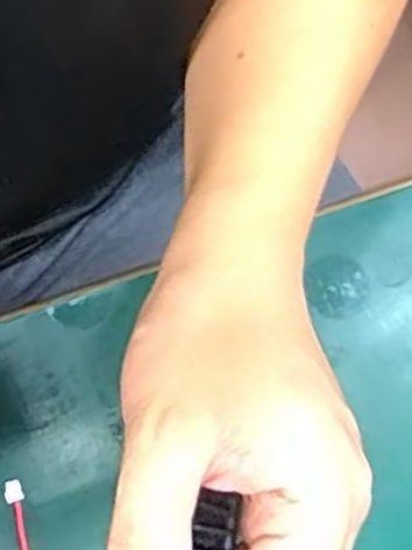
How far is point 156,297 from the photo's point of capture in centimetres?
27.3

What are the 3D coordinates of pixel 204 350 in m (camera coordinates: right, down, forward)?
(-0.001, 0.022, 0.254)

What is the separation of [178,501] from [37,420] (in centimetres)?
14.7

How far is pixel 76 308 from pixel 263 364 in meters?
0.157

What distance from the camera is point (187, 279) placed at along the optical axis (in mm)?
269

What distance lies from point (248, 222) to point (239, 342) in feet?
0.150

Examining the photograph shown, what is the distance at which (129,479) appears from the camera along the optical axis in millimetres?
248

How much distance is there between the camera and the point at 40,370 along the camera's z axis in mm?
379

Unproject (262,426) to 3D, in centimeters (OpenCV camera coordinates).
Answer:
(1.5, 4.2, 24.3)

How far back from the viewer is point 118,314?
0.393m

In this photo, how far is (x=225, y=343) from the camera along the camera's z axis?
0.254m

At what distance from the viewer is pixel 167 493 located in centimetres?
24.4

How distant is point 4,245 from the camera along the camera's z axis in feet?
1.612

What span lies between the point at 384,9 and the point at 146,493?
210 millimetres

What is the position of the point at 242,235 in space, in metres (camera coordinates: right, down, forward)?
(0.011, -0.013, 0.278)

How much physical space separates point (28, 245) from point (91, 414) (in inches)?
6.32

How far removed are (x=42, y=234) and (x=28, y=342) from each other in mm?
135

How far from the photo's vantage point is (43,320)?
1.256ft
